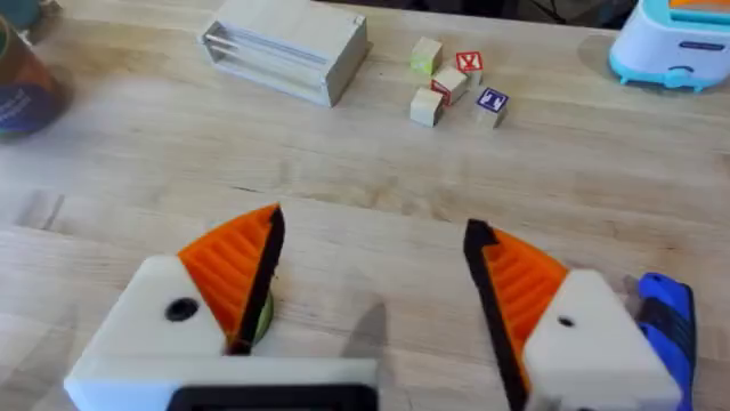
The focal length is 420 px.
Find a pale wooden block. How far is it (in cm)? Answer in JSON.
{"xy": [427, 103], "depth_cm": 48.2}
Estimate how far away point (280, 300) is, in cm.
42.2
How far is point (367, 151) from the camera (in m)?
0.49
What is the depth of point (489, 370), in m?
0.38
